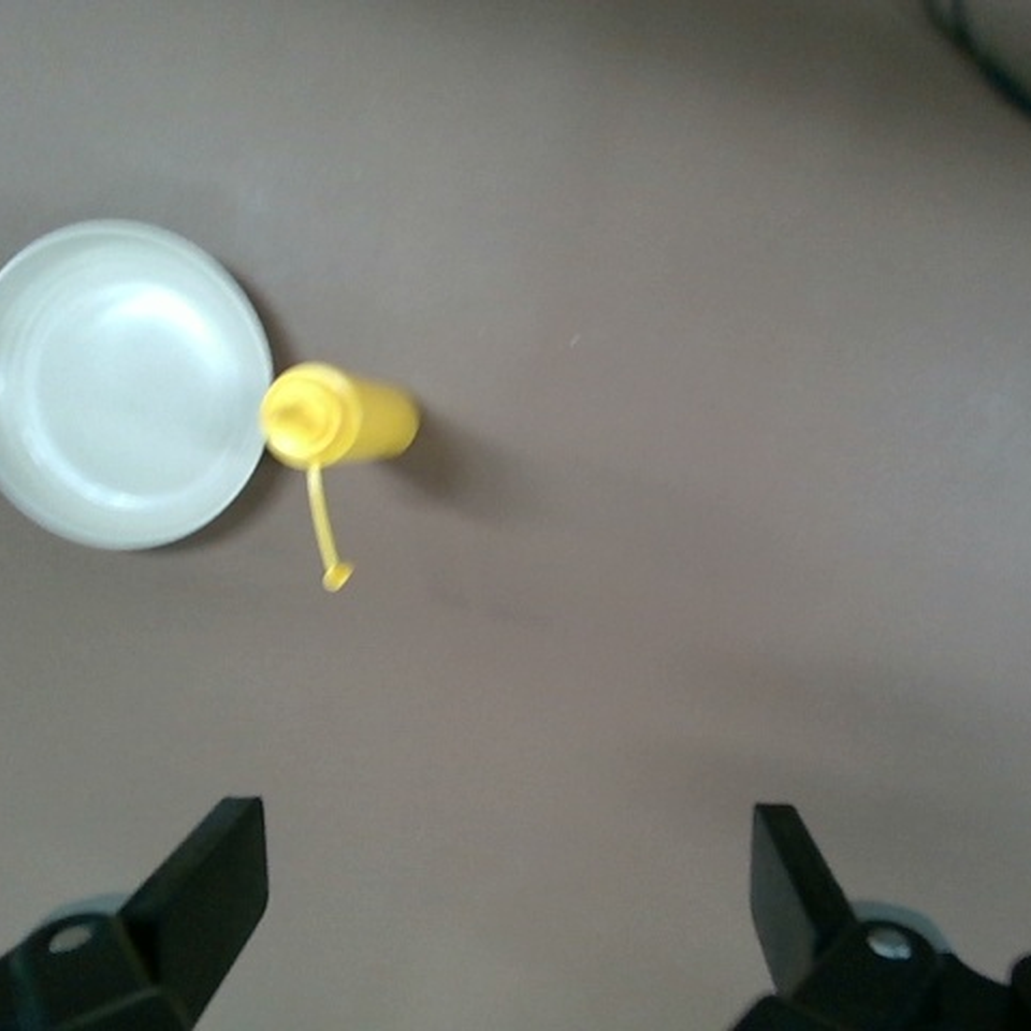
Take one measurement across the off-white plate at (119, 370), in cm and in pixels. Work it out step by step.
Actual size ≈ 20.1 cm
Opposite edges: (95, 544), (135, 224)
Size in the image = √((135 − 95)² + (544 − 224)²) = 322 px
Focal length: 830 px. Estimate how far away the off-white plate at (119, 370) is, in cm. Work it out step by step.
Depth = focal length × actual size ÷ size in the image = 830 × 20.1 ÷ 322 = 51.8 cm
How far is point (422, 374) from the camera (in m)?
0.528
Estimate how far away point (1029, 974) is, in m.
0.097
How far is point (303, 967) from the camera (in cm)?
58.0
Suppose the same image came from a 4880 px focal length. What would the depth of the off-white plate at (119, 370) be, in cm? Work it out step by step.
Depth = focal length × actual size ÷ size in the image = 4880 × 20.1 ÷ 322 = 304.6 cm
